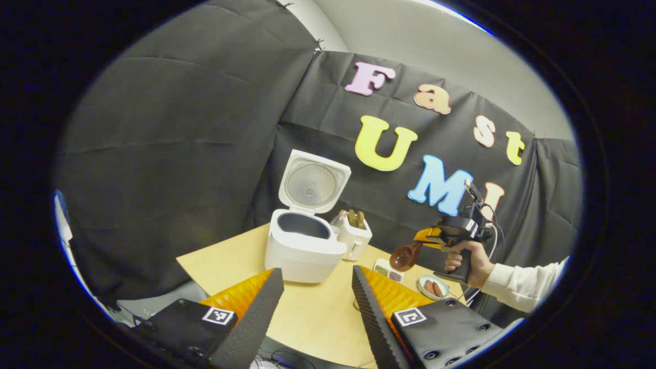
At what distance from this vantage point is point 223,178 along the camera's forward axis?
0.909 metres

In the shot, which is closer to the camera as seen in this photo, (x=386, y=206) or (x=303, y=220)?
(x=303, y=220)

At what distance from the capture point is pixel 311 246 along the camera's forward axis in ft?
1.631

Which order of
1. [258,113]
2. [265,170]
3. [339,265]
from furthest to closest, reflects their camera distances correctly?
[265,170]
[258,113]
[339,265]

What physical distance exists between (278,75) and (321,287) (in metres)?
1.315

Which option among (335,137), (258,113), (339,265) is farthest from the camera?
(335,137)

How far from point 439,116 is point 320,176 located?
2.863 ft

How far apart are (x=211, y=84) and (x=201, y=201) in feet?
2.312

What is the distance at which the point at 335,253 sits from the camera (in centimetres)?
51.4

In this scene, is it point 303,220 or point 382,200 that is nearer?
point 303,220

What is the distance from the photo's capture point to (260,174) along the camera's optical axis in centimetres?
120.7

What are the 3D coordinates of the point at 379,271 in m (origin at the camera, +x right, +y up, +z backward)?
(0.253, -0.465, -0.727)

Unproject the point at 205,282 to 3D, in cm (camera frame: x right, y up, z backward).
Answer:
(-36.9, -33.2, -36.0)

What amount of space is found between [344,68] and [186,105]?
106.3cm

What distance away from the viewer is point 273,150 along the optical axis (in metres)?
1.206

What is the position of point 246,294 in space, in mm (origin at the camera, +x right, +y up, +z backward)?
(-53, -83, -86)

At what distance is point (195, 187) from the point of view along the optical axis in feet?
2.414

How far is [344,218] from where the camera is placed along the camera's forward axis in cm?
79.7

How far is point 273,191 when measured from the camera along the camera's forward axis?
4.053 ft

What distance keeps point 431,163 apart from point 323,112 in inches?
30.84

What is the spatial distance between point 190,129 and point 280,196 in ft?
1.864

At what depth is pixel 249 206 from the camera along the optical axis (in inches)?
48.61
